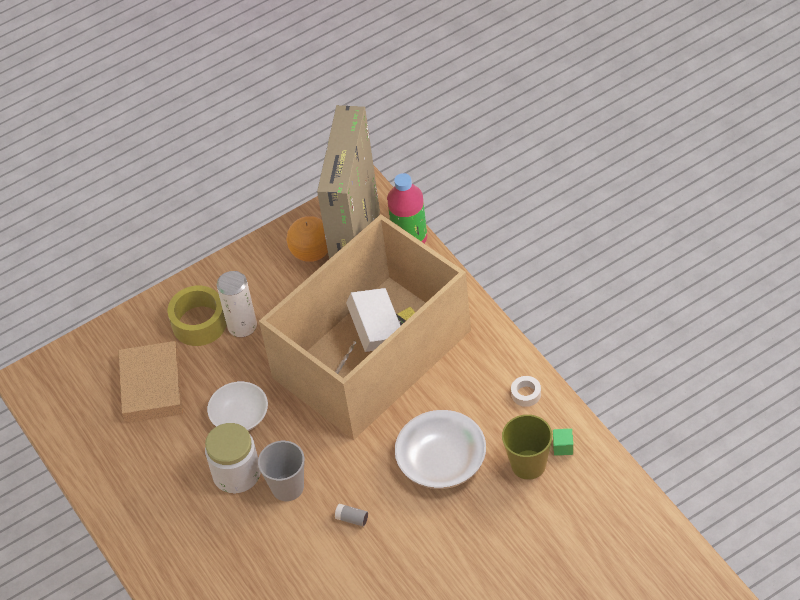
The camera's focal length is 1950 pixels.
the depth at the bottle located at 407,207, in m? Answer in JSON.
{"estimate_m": 3.47}
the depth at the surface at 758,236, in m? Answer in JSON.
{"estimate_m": 4.67}
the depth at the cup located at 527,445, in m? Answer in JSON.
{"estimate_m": 3.27}
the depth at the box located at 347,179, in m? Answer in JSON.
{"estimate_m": 3.30}
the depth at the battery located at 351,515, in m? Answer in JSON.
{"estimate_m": 3.21}
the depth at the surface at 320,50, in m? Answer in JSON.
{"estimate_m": 5.16}
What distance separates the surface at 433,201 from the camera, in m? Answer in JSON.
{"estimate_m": 4.82}
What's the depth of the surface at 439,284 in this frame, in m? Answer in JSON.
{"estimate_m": 3.40}
